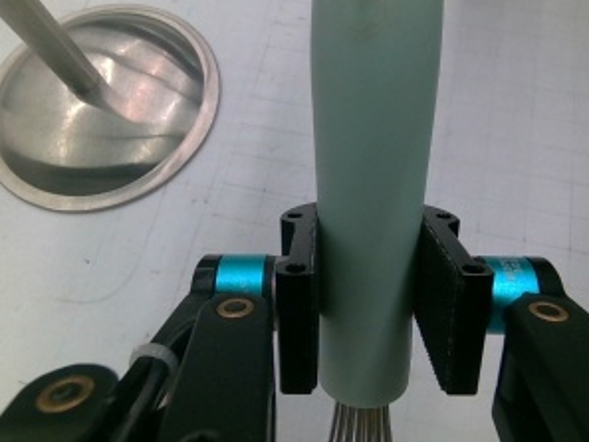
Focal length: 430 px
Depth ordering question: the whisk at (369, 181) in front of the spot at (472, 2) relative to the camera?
Yes
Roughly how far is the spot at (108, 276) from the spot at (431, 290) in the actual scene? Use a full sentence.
As the crow flies, the spot at (108, 276) to the spot at (431, 290) is 20.5 centimeters.
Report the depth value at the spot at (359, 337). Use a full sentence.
Measured from the camera, the spot at (359, 337) is 8.3 centimeters away.
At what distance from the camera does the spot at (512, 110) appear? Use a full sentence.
The distance from the camera to the spot at (512, 110) is 24.7 centimeters.
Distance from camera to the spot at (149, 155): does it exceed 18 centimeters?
Yes
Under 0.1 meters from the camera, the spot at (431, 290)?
Yes
